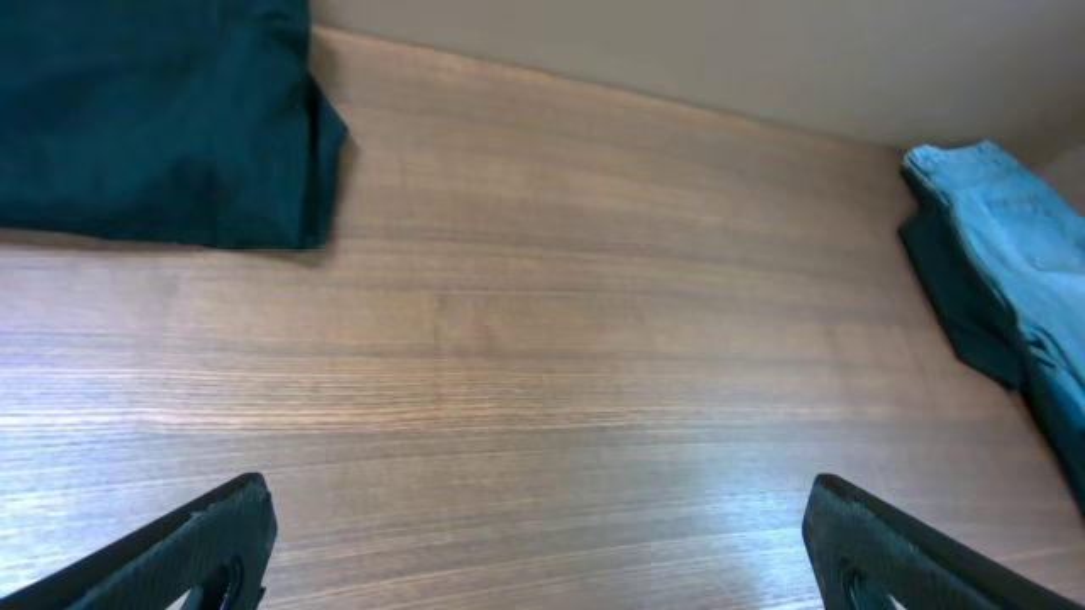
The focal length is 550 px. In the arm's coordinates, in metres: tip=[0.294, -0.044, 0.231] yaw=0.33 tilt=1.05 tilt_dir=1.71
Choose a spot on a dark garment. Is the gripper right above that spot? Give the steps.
Dark garment: pixel (175, 129)
Where the gripper would land: (390, 602)
Error right in the image ≈ -0.172 m
Error up in the image ≈ 0.244 m
Image right, in the arm's axes = (cos(yaw), sin(yaw)) = (cos(0.33), sin(0.33)) = (0.946, 0.324)
Image up, in the arm's axes = (-sin(yaw), cos(yaw)) = (-0.324, 0.946)
Move = error right * image right + error up * image up = -0.172 * (0.946, 0.324) + 0.244 * (-0.324, 0.946) = (-0.242, 0.175) m
Target = tip + move = (0.294, -0.044) + (-0.242, 0.175) = (0.052, 0.131) m
Distance to move = sqrt((-0.242)^2 + 0.175^2) = 0.299 m
Lined up (within 0.02 m)? 0.299 >= 0.02, so no
